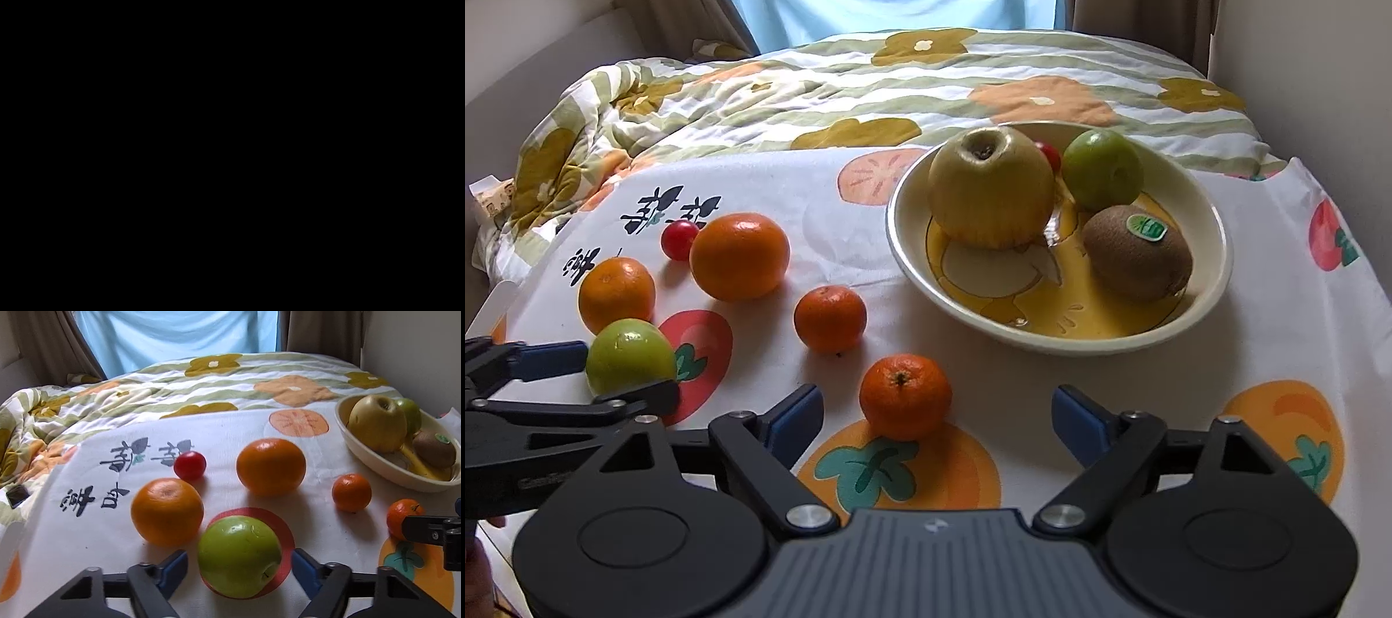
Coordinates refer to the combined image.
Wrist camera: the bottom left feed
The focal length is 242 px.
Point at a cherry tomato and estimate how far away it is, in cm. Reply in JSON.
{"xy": [189, 465], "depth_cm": 23.2}
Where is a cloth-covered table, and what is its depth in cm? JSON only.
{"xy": [324, 531], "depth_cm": 19.4}
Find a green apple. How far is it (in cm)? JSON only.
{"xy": [239, 557], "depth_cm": 12.5}
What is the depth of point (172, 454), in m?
0.278
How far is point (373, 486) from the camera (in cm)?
22.3
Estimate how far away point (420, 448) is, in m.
0.234
